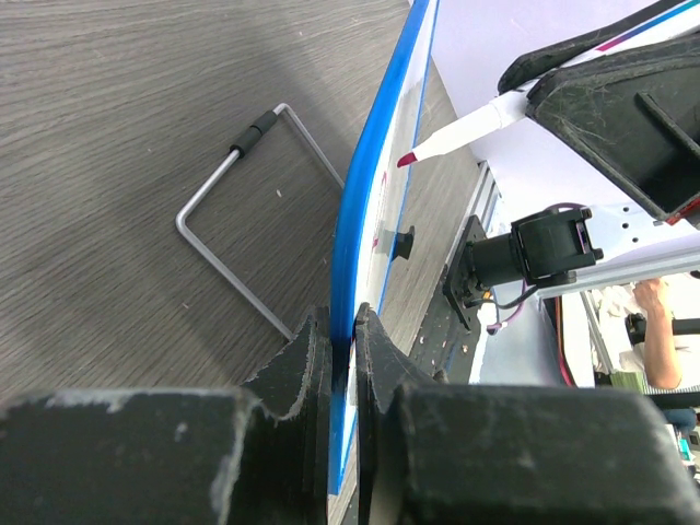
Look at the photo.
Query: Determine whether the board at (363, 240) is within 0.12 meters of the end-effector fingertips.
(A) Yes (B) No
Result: (A) Yes
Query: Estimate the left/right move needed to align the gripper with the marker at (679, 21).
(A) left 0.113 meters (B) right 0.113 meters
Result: (B) right 0.113 meters
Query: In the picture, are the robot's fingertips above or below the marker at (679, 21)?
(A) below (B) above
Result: (A) below
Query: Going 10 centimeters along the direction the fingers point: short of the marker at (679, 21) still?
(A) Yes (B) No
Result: (B) No
